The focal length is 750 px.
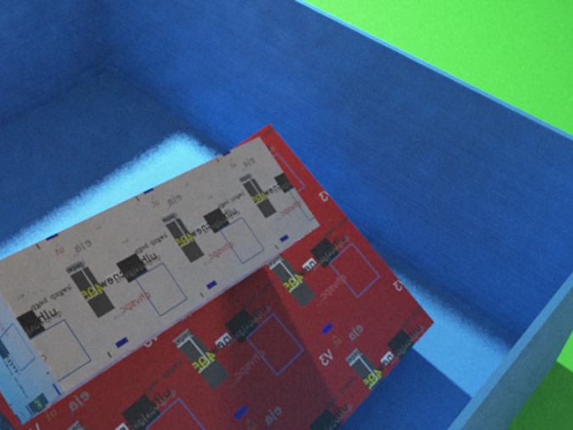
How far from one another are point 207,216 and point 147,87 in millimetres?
435

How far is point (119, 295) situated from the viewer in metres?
0.40

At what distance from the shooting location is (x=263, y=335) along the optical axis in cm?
53.9

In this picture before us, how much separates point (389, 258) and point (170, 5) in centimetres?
32.7

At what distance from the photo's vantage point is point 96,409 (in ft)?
1.56

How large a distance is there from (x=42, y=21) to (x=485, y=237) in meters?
0.51

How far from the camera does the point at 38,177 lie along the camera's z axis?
76.9 centimetres

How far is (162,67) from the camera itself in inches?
31.76

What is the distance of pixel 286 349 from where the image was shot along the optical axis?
543 mm

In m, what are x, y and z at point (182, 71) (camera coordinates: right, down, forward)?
(-0.110, -0.151, 0.784)

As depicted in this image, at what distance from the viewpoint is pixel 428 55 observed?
3.104 ft

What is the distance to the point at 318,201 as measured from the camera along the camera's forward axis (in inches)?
23.60

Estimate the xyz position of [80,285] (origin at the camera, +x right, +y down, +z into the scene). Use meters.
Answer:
(-0.108, 0.037, 0.391)

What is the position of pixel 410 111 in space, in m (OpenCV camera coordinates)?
(0.099, -0.082, 0.591)

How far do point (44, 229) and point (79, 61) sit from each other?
231 mm

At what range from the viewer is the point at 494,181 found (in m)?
0.57

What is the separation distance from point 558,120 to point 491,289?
31.6 centimetres
